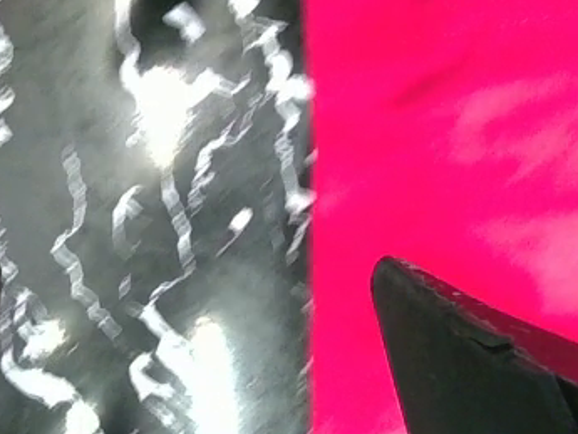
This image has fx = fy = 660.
Could you estimate how far the spot at (536,297) is from the camera? (Unit: centimeters) Number only.
18.2

Can you tell how far the spot at (349,381) is from the camera? (Unit: centimeters) Number only.
19.2

What's the camera depth reading for the spot at (540,294)? (Unit: centimeters) Number only.
18.2

In this picture, how far from the camera is the spot at (36,4)? (Unit: centimeters) Number only.
17.8

How far does the spot at (536,297) sit from the spot at (510,366)? (Unit: centimeters) Number only.
9.6

